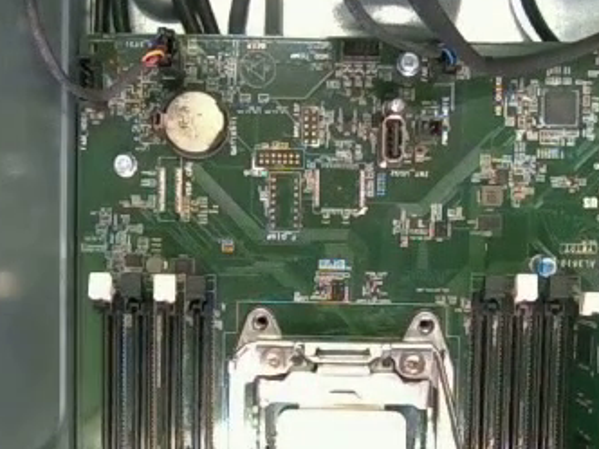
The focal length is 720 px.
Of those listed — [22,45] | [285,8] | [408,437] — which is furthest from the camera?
[285,8]

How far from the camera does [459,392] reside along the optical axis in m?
0.241

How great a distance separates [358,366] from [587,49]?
0.129m

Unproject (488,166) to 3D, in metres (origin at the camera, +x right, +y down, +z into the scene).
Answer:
(0.065, -0.020, 0.244)

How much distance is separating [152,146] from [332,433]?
114mm

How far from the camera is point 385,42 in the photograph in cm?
24.5

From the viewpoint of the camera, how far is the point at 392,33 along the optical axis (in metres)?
0.252

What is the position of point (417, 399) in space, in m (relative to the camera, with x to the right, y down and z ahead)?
(0.040, 0.059, 0.236)

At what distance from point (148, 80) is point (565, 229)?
15.1 centimetres

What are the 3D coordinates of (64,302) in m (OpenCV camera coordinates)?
(-0.078, 0.026, 0.239)

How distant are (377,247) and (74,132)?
0.111 meters

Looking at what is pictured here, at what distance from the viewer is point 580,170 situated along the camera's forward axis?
0.796 feet

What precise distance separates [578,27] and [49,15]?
18.0cm

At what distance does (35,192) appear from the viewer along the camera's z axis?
21.8 centimetres

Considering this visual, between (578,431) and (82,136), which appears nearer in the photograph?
(578,431)

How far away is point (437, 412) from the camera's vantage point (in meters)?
0.239

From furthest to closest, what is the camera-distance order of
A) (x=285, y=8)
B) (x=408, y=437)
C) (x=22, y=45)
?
(x=285, y=8)
(x=408, y=437)
(x=22, y=45)

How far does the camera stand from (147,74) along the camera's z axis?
247mm

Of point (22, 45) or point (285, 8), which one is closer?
point (22, 45)

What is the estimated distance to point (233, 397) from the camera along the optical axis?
242mm

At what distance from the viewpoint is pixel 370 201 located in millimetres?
244
